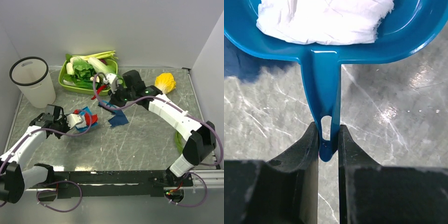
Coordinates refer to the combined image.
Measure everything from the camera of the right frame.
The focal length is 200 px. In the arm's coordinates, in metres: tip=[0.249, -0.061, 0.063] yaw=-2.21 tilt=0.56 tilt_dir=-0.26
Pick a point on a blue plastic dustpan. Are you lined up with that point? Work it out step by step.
Blue plastic dustpan: at (429, 15)
Spot straight below the gripper: (346, 105)
Offset right in the picture ≈ 0.054 m
Offset up in the picture ≈ 0.078 m
Picture right, in the arm's axes = (cos(yaw), sin(yaw)) = (cos(-2.21), sin(-2.21)) = (-0.597, -0.803)
Picture up, in the arm's axes = (-sin(yaw), cos(yaw)) = (0.803, -0.597)
Move = offset right × picture right + offset up × picture up = 0.054 × (-0.597, -0.803) + 0.078 × (0.803, -0.597) = (0.030, -0.090) m
Goal = tip + move = (0.249, -0.061) + (0.030, -0.090) = (0.279, -0.151) m
Length of the move = √(0.030² + (-0.090)²) = 0.095 m
Lined up (within 0.02 m)? 0.095 ≥ 0.02, so no
